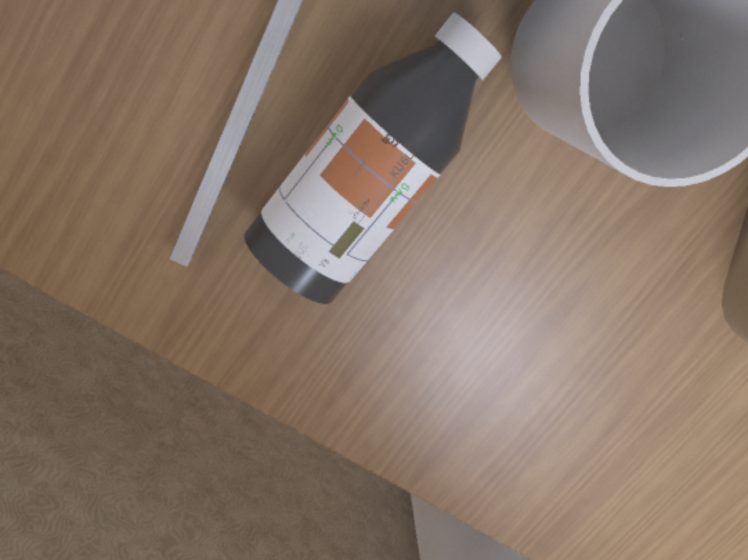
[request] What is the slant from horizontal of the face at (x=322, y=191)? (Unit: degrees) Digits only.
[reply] 29
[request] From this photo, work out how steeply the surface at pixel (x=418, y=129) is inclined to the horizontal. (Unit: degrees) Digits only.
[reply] 3
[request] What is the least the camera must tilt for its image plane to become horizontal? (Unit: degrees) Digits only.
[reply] 20
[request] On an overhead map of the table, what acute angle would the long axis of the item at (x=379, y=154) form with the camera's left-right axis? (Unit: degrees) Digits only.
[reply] 51
